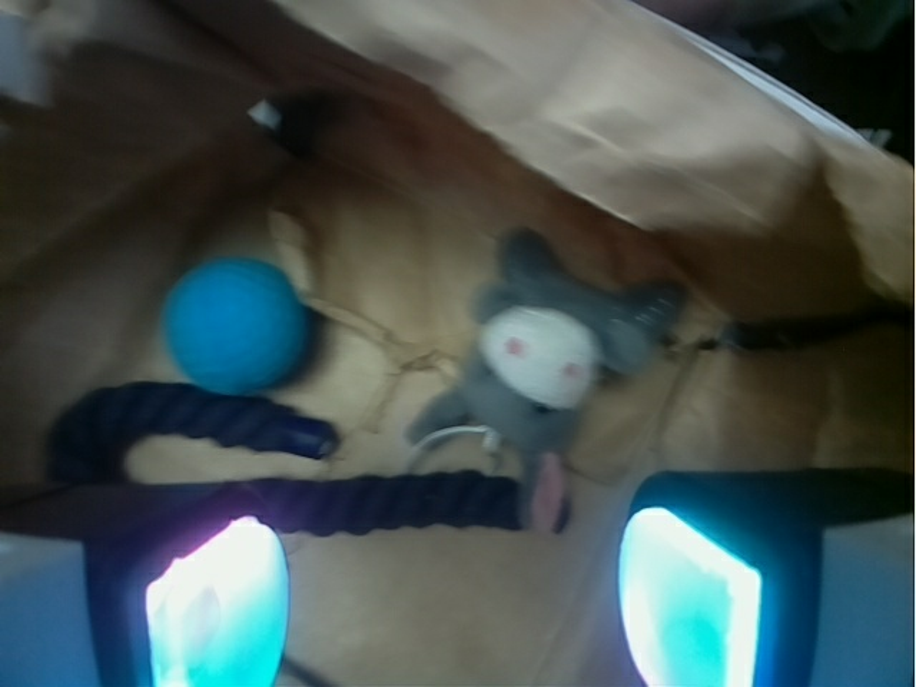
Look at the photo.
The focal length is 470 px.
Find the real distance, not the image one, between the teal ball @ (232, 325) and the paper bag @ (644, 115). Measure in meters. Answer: Best guess: 0.114 m.
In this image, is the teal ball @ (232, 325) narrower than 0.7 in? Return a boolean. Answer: false
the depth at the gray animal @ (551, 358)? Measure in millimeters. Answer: Around 118 mm.
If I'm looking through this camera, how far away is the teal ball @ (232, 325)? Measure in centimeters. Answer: 13.3 cm from the camera.
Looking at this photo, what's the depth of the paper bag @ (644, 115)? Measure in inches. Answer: It's roughly 2.5 in from the lens.
